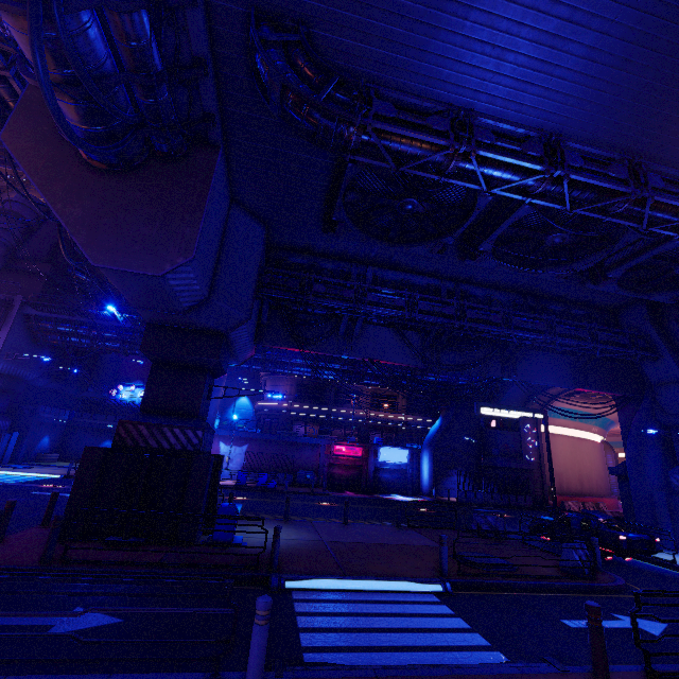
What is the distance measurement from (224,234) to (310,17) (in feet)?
24.4

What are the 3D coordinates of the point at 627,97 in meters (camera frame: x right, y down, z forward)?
(7.64, -6.43, 9.00)

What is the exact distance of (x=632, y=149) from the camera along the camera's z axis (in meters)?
10.4

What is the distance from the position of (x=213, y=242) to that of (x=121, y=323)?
22.1 m

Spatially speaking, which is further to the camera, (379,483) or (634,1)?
(379,483)

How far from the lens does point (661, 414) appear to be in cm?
1898

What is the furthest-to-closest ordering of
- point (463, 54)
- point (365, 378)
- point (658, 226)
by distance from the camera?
point (365, 378), point (658, 226), point (463, 54)

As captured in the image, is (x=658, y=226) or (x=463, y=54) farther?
(x=658, y=226)

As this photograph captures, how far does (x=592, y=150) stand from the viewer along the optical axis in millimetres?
8812

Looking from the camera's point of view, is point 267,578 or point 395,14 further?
point 267,578

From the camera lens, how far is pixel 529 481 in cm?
3431

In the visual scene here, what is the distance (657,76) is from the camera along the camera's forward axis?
334 inches

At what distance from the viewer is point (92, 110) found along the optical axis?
8422 mm

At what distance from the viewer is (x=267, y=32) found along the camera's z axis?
800cm

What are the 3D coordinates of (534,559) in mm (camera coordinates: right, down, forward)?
(7414, 8384, 12930)

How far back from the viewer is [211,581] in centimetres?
483

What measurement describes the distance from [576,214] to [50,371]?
1725 inches

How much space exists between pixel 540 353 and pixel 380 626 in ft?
62.6

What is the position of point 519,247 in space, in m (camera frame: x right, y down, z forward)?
(7.44, -3.80, 14.05)

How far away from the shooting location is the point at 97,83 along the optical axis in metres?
7.90

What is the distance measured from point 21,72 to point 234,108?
4.86 meters

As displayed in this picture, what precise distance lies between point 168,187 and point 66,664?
10.8 metres

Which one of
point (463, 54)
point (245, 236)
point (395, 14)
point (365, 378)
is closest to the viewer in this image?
point (395, 14)
